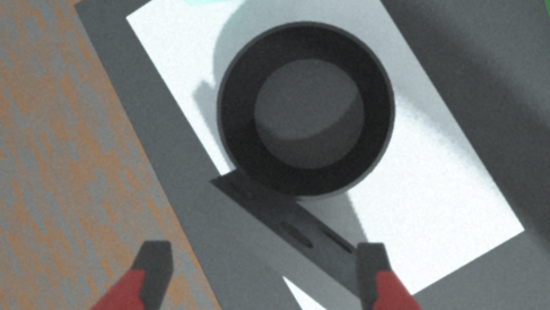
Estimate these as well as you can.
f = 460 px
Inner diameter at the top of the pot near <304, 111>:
0.148 meters
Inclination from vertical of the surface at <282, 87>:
90 deg
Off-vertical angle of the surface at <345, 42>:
10 deg
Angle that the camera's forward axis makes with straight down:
8 deg
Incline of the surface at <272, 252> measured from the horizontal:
0 deg
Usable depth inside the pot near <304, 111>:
0.085 meters
